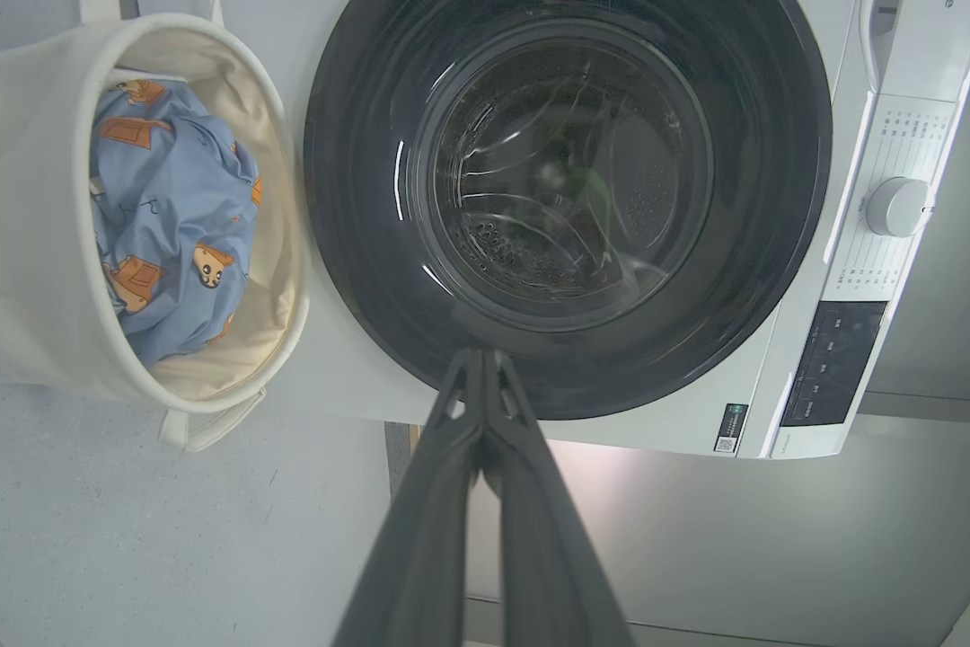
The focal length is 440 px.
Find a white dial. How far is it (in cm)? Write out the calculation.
Pixel: (896, 206)
Edges: (887, 235), (901, 177)
Apparent span = √((901 - 887)² + (235 - 177)²) = 60 px
Real span ≈ 5.6 cm
Distance from the camera = focal length · real span / apparent span = 440 · 5.6 / 60 = 41.1 cm
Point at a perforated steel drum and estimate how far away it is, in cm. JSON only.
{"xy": [550, 233], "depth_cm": 49.4}
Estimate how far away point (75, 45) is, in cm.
24.0
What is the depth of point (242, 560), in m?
0.773
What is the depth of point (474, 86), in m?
0.451
